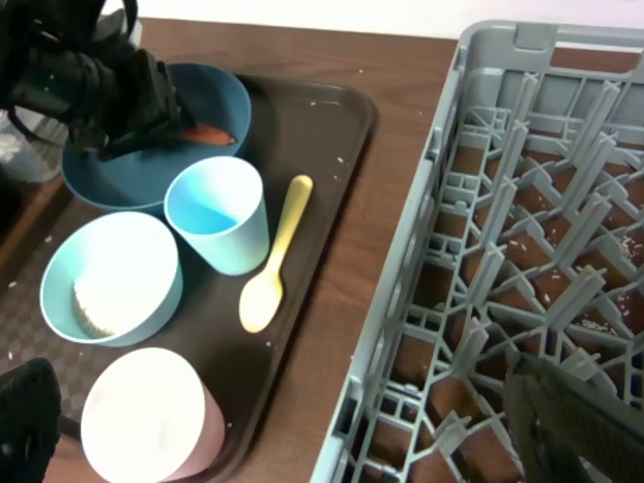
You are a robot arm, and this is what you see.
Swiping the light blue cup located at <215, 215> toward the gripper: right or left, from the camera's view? Right
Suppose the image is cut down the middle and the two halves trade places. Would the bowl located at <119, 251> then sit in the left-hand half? No
